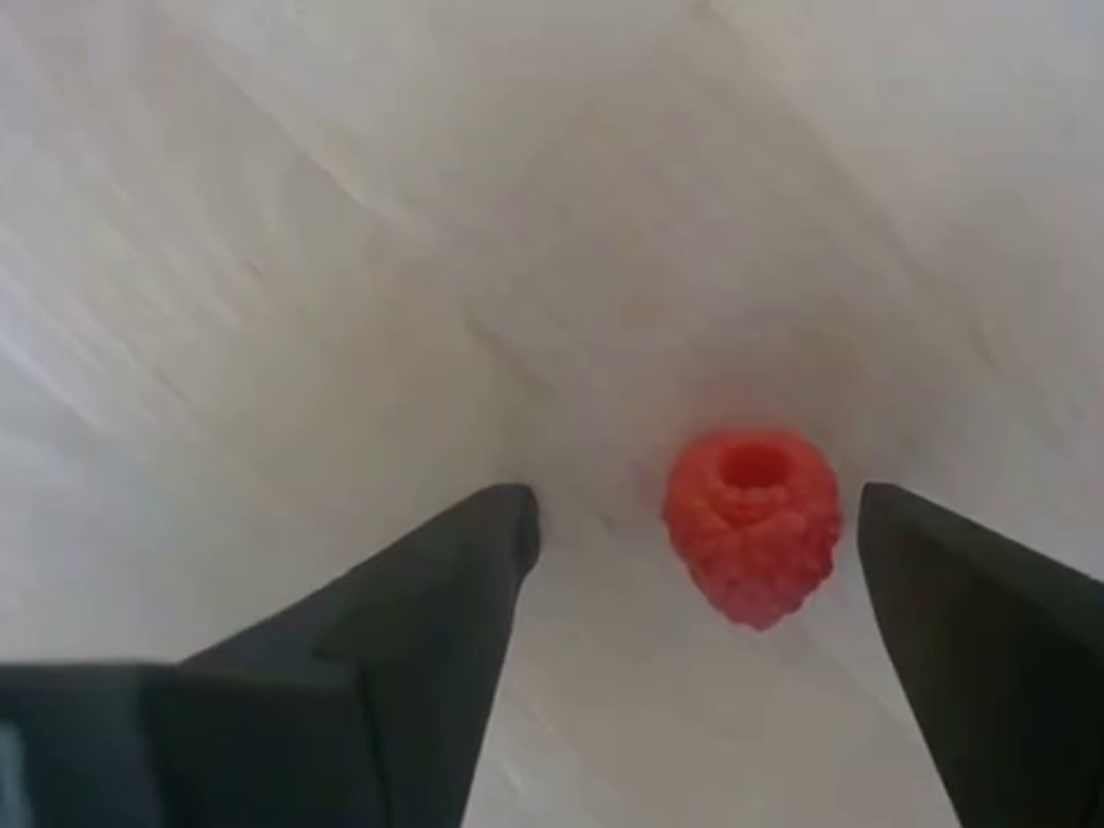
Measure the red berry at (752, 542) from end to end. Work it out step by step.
True size ≈ 2.5 cm
Endpoints: (752, 428), (752, 626)
Size in pixels = 626 − 428 = 198 px
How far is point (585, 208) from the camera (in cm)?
8.8
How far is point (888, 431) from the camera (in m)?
0.10
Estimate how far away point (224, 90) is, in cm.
8.2
